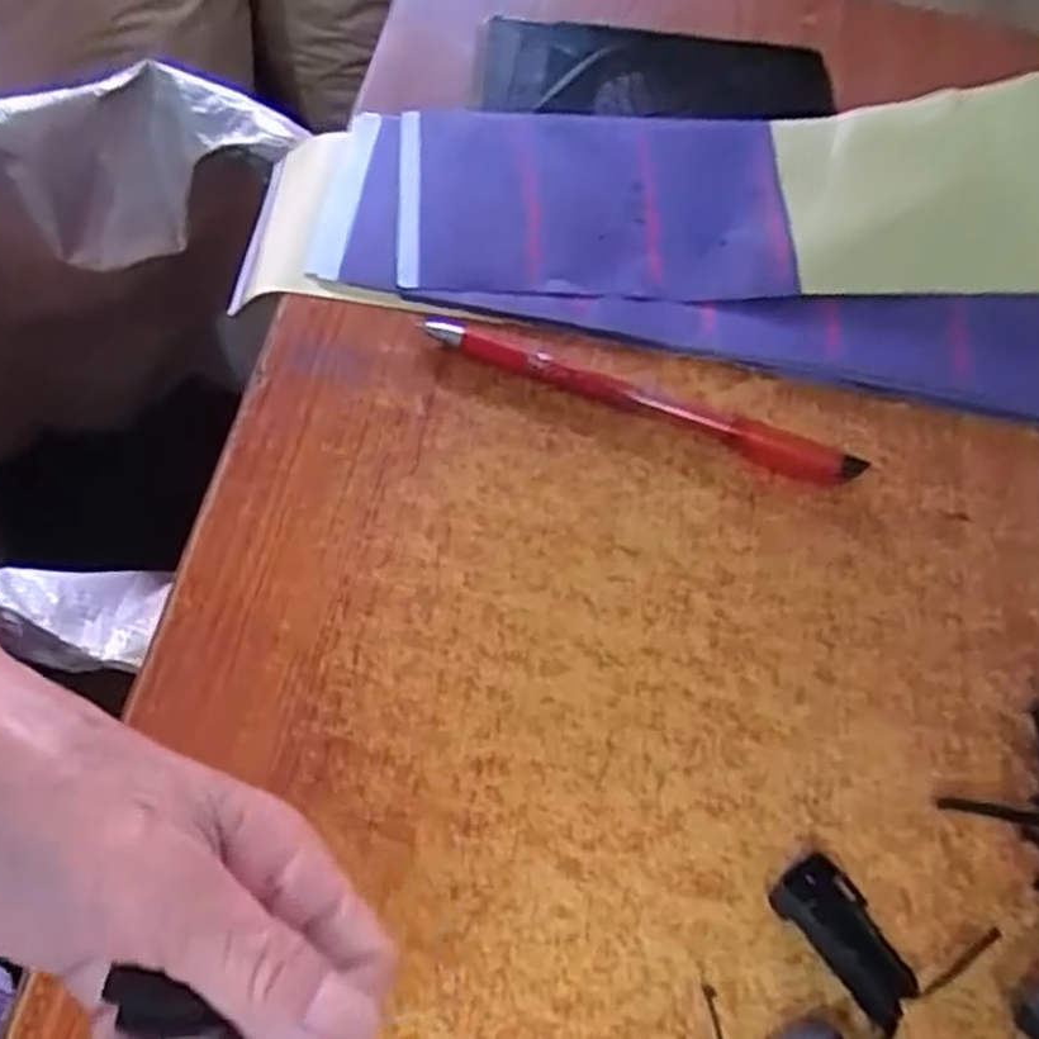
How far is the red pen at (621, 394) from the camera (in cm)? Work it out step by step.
Edges: (429, 320), (856, 478)
Physical size across the view ≈ 17.8 cm
Size in the image = √((856 - 429)² + (478 - 320)²) = 455 px
Focal length ≈ 890 px
Distance from the camera = focal length × physical size / size in the image = 890 × 17.8 / 455 = 34.8 cm
